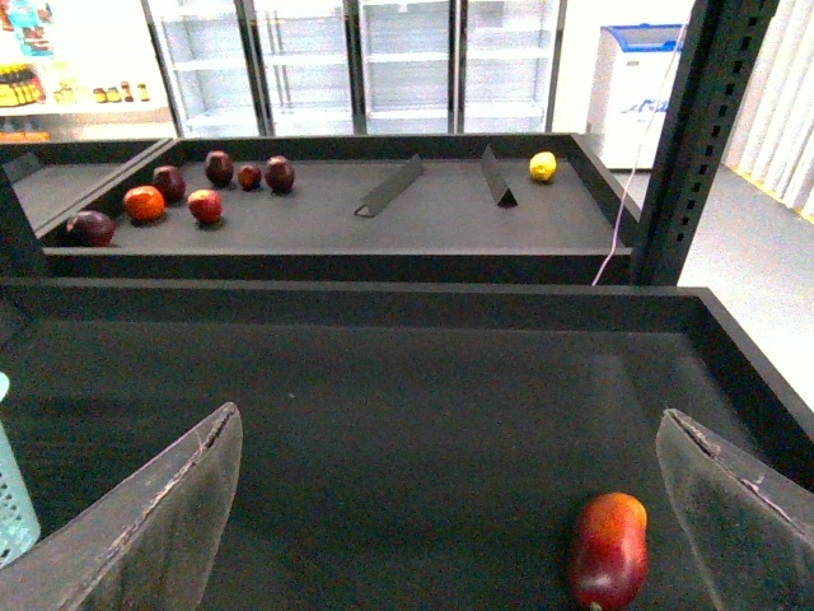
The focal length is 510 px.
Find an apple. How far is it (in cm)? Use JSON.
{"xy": [205, 203], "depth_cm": 114.2}
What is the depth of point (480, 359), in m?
0.75
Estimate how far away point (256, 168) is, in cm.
133.7
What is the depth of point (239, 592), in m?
0.47
